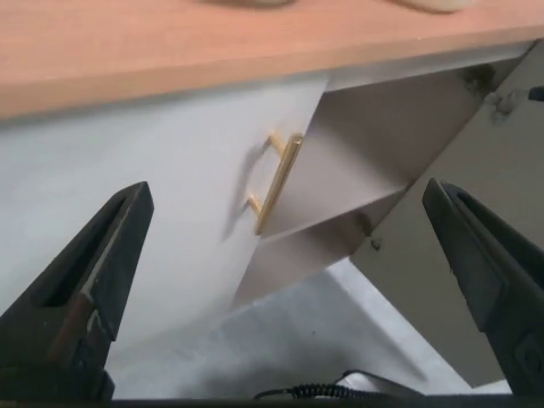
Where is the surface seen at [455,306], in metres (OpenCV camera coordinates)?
(0.378, 0.212, 0.762)

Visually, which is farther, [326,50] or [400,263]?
[400,263]

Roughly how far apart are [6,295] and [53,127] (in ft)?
0.55

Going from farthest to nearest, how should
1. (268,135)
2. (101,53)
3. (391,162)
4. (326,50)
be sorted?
(391,162)
(268,135)
(326,50)
(101,53)

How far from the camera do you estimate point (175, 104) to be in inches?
7.91

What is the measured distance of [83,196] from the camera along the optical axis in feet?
0.72

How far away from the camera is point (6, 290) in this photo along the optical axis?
0.26 metres

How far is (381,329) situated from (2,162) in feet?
3.28

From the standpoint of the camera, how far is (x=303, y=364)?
883mm

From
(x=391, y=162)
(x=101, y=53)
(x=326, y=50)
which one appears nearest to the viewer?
(x=101, y=53)

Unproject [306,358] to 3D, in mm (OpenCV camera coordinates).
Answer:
(84, 378, 894)

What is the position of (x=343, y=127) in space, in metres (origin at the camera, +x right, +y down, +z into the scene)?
(0.155, -0.165, 0.801)

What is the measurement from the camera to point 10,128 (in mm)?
157

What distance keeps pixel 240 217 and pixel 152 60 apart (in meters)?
0.23

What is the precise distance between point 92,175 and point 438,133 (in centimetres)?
61.7

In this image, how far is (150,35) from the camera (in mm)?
160

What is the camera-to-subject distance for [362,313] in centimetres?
100.5

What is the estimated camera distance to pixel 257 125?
0.26 metres

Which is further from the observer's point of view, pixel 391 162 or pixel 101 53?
pixel 391 162

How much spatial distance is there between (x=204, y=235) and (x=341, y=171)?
0.42 metres

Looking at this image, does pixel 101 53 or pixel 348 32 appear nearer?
pixel 101 53

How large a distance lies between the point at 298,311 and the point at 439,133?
54.9 cm

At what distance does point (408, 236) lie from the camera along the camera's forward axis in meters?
0.79
